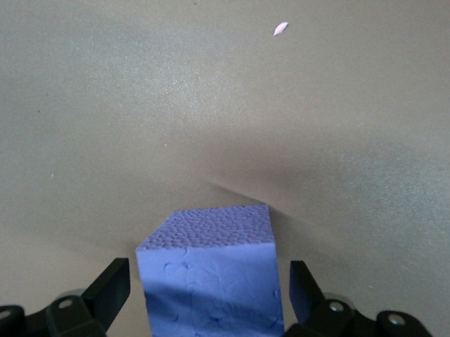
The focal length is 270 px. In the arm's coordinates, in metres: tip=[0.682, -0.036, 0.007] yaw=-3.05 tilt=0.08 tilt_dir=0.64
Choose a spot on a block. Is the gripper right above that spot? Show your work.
Block: pixel (211, 274)
Spot straight below the gripper: (210, 274)
Offset right in the image ≈ 0.008 m
Offset up in the image ≈ 0.025 m
Image right, in the arm's axes = (cos(yaw), sin(yaw)) = (cos(-3.05), sin(-3.05)) = (-0.996, -0.091)
Image up, in the arm's axes = (-sin(yaw), cos(yaw)) = (0.091, -0.996)
Move = offset right × image right + offset up × image up = 0.008 × (-0.996, -0.091) + 0.025 × (0.091, -0.996) = (-0.006, -0.026) m
Goal = tip + move = (0.682, -0.036) + (-0.006, -0.026) = (0.676, -0.062) m
Length of the move = √((-0.006)² + (-0.026)²) = 0.027 m
Lined up (within 0.02 m)? 0.027 ≥ 0.02, so no
